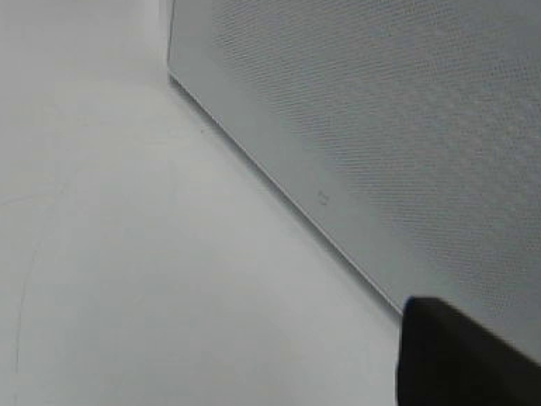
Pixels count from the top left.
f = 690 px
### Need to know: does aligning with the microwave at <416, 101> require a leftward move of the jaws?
no

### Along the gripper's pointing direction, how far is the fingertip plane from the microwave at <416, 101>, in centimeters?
22.2 cm

